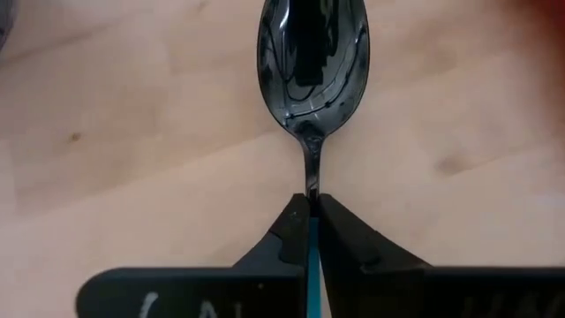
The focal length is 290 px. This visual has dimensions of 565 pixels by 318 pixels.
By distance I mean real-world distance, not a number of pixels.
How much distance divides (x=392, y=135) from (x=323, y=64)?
0.144 feet

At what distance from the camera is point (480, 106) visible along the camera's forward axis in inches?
4.79

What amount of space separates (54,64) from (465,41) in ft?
0.668

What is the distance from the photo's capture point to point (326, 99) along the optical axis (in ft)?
0.356

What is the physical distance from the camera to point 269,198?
12.3cm

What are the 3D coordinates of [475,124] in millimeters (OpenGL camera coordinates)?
(81, 16, -120)

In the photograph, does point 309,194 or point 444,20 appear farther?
point 444,20

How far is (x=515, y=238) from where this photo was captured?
110 mm

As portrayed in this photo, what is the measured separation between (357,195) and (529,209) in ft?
0.220

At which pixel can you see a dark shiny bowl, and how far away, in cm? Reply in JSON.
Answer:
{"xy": [311, 53], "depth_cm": 10.6}

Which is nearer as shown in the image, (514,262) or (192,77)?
(514,262)

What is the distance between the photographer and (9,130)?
14.4 centimetres

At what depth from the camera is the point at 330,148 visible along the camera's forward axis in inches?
4.92

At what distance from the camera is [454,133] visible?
121 mm

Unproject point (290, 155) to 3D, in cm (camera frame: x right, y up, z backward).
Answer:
(0.2, 0.3, -12.6)

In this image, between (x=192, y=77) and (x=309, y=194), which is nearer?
(x=309, y=194)

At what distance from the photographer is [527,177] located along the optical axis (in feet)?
0.375

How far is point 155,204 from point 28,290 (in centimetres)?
6.8
